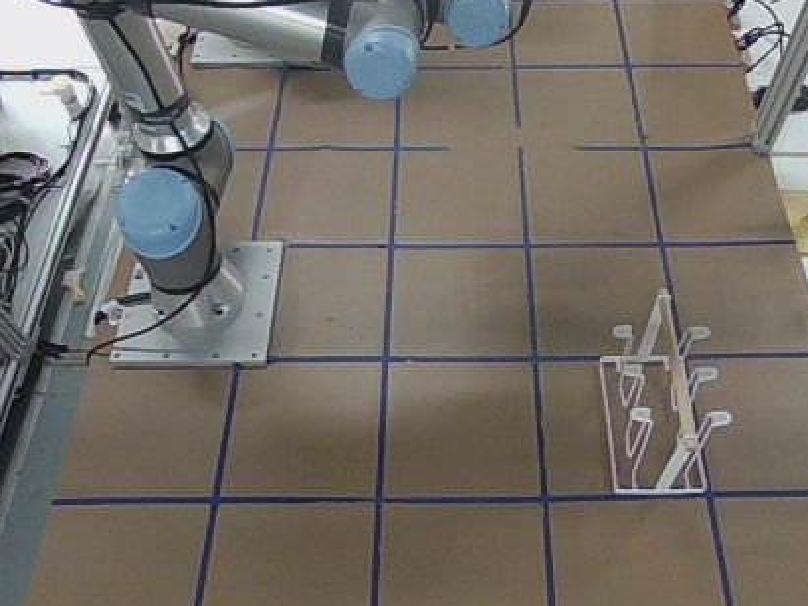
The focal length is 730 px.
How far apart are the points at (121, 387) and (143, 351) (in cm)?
6.7
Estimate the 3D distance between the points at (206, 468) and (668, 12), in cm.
138.8
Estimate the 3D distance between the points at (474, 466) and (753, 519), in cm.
40.6
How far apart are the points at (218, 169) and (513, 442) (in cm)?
61.5
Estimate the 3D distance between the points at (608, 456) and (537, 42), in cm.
98.3
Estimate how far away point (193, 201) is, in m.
1.034
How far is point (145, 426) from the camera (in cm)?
112.2
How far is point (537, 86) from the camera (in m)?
1.505
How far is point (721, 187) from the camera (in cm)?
136.1
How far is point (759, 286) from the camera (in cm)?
125.0
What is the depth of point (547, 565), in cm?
101.2
